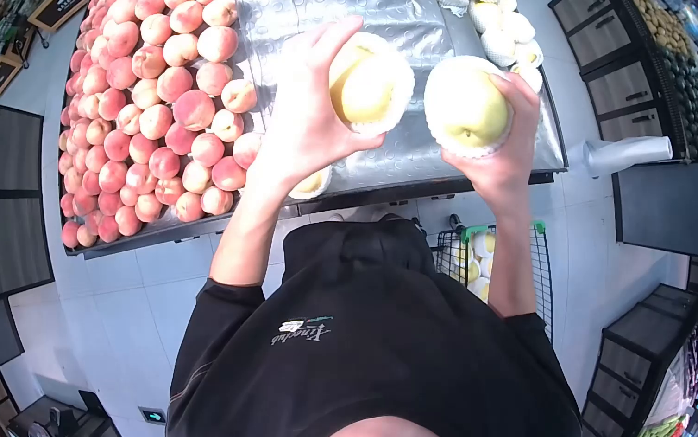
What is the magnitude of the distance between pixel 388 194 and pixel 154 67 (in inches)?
25.24

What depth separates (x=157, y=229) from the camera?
0.593m

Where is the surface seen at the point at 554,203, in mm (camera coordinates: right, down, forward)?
(1570, -146, 1767)

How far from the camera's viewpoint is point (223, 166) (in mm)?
549

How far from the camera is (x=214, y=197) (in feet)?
1.821

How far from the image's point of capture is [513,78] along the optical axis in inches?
8.71

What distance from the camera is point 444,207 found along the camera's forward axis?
161.3 centimetres

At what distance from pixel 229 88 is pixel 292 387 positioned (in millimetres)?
505

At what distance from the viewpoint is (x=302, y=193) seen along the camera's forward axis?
55.6cm

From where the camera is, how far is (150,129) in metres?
0.467

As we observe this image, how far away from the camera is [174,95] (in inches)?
18.05

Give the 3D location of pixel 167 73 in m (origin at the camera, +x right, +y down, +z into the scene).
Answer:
(-0.353, -0.297, 0.430)

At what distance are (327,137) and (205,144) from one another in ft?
1.260

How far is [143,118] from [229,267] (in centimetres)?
42.5

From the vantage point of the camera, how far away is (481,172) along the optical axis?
0.875 feet

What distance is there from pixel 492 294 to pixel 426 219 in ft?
3.976

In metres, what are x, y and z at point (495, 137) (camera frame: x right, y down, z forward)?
(0.139, -0.078, 0.237)

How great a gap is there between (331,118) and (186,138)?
0.451 metres

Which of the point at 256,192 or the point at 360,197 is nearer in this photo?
the point at 256,192
